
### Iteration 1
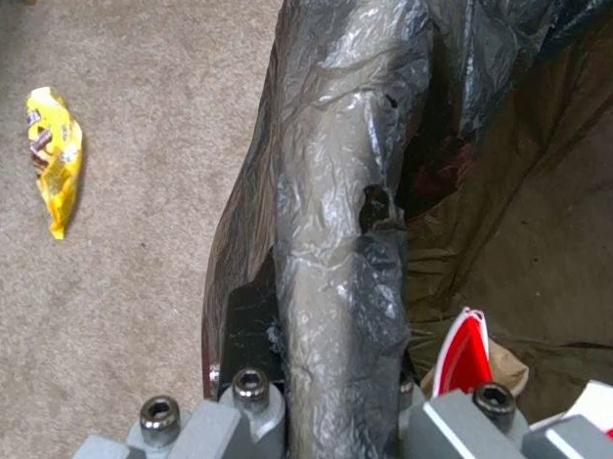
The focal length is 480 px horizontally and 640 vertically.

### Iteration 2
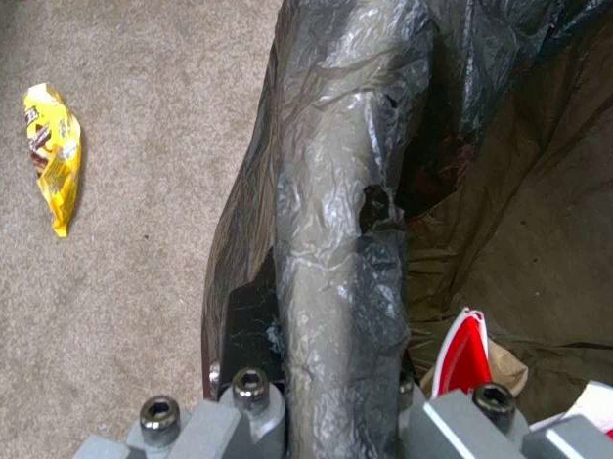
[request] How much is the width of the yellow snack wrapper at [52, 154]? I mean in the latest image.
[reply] Looks like 6.8 centimetres.
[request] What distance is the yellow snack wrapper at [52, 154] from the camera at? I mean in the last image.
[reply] Estimated at 63.7 centimetres.
